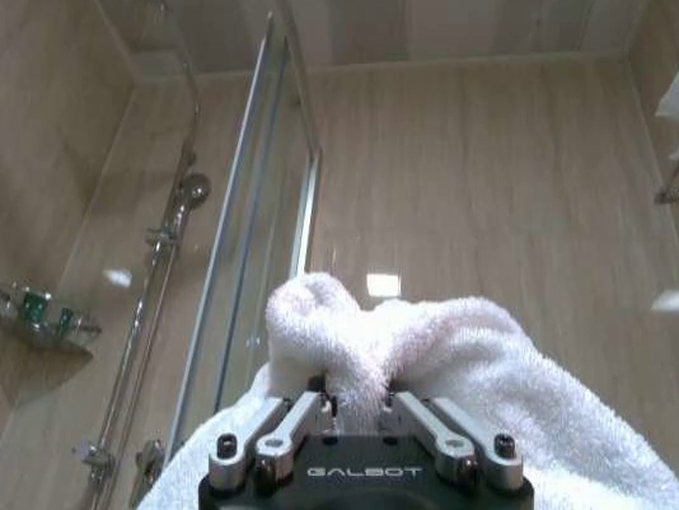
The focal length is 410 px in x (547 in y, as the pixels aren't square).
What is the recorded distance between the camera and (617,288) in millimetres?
1195

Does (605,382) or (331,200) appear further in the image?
(331,200)

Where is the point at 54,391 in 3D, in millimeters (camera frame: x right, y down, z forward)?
(-884, 316, 1244)

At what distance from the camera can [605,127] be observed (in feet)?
4.61

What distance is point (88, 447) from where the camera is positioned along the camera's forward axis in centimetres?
104.7

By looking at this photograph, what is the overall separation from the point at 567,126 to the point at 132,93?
5.577 ft

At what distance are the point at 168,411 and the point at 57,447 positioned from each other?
1.093 feet

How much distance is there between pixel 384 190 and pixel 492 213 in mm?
351

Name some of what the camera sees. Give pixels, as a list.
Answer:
- towel (453, 363)

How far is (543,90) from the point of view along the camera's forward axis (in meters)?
1.50

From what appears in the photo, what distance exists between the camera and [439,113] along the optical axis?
4.925ft

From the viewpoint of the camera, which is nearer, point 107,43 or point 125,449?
point 125,449

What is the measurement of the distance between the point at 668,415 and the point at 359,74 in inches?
49.39

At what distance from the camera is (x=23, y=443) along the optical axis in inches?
46.72

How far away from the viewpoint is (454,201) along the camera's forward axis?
4.451 ft

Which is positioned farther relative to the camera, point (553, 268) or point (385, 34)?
point (385, 34)

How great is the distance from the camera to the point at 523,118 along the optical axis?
145.7 cm

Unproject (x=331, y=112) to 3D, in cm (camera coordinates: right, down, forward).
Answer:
(-3.4, -40.6, 156.1)
